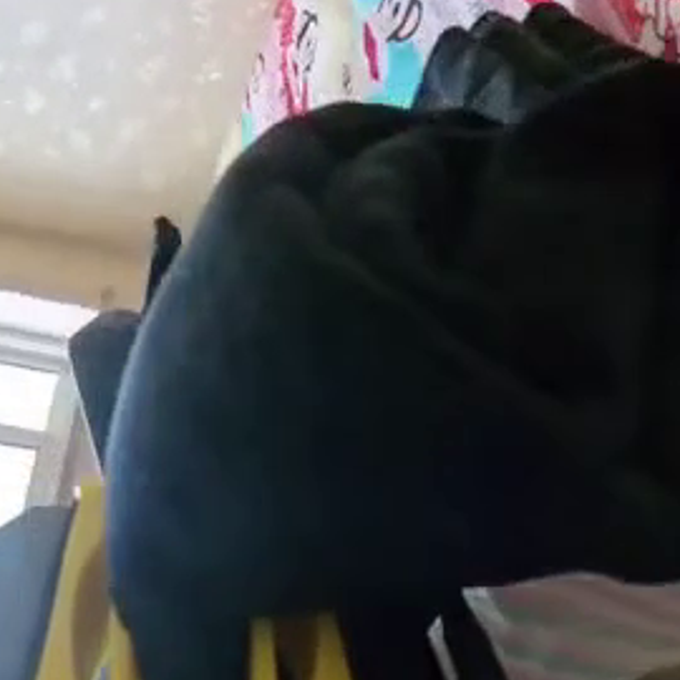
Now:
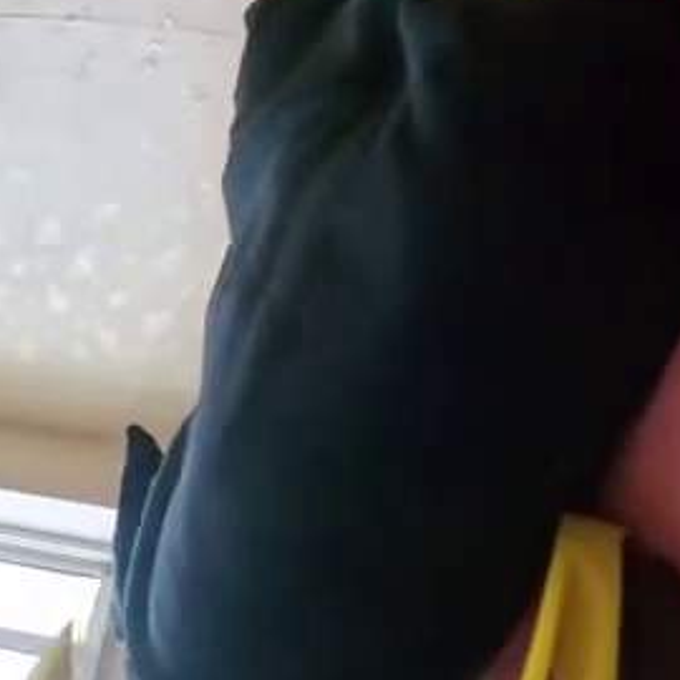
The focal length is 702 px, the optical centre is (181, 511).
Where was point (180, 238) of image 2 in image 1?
[164, 49]
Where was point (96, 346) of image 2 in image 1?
[67, 148]
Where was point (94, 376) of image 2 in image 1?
[63, 176]
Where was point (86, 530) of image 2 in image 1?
[46, 327]
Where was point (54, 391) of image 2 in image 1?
[19, 191]
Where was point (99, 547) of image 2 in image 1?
[57, 344]
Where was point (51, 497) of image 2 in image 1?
[15, 294]
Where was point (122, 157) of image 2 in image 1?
out of view
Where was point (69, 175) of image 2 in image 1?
out of view
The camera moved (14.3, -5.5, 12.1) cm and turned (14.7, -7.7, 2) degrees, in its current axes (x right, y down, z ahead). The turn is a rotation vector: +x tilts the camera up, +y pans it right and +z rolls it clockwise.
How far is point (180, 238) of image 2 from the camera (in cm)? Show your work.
In image 1: (164, 49)
Lens distortion: too large to triangulate
Depth by eye ≈ 158.5 cm
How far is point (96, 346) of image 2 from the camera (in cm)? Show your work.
In image 1: (67, 148)
Lens distortion: too large to triangulate
Depth by eye ≈ 185.9 cm
